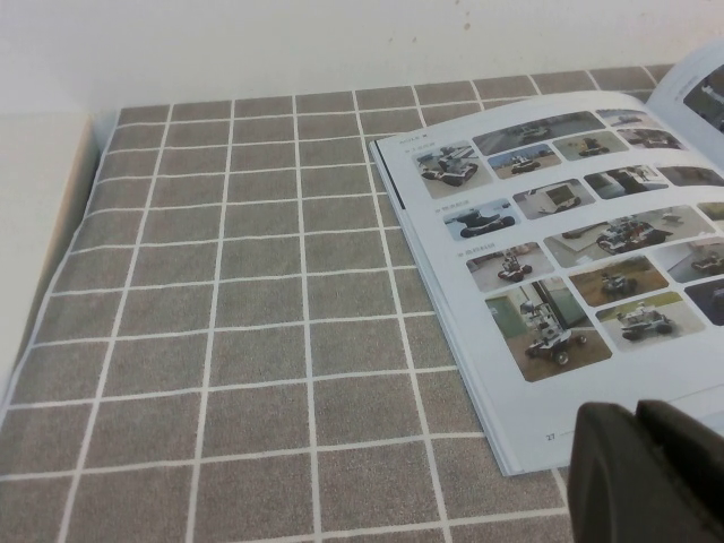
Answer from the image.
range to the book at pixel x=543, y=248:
39.0 centimeters
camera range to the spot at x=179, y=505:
29.3 centimeters
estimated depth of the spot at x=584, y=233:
39.3 centimeters
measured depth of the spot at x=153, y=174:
50.0 centimeters
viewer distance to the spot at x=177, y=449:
31.4 centimeters
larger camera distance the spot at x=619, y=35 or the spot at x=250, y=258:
the spot at x=619, y=35
